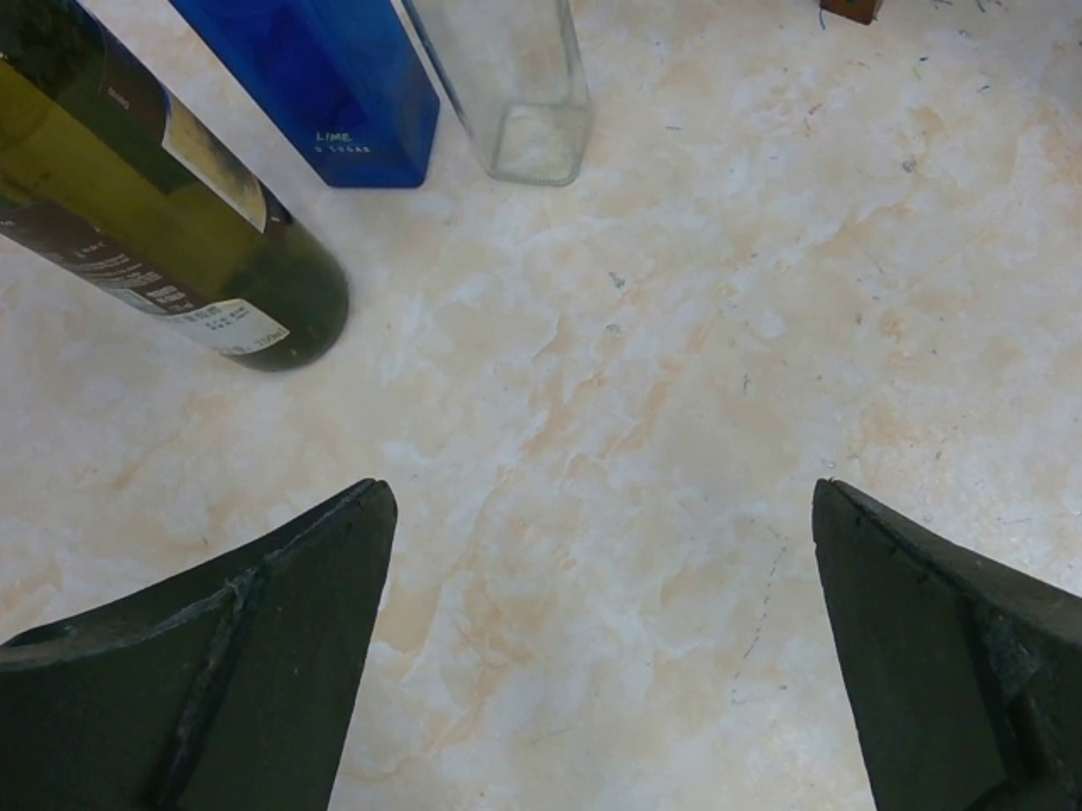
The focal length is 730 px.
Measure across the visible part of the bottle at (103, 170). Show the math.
Actual size ≈ 7.1 cm
Edge pixels: (53, 260), (155, 79)
Size in pixels = √((155 - 53)² + (260 - 79)²) = 208 px
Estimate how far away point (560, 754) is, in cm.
30.6
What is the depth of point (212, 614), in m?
0.08
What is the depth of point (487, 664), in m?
0.32
